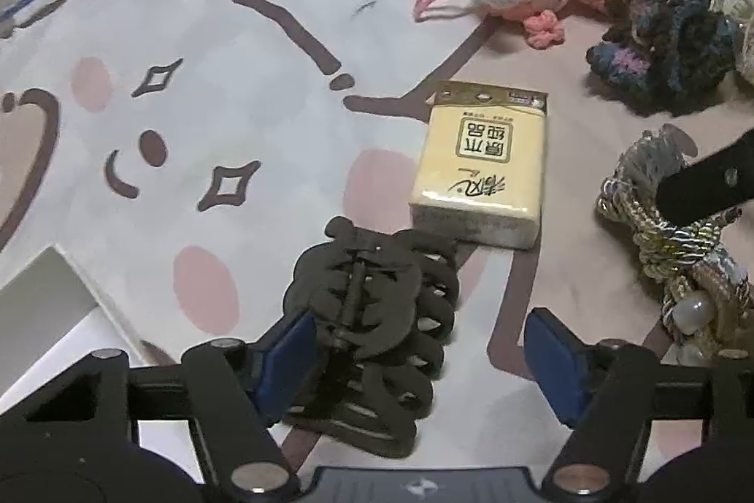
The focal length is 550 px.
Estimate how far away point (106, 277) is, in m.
0.233
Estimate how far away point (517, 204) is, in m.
0.218
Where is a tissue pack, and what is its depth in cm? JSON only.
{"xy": [481, 163], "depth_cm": 22.9}
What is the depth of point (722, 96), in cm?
28.2
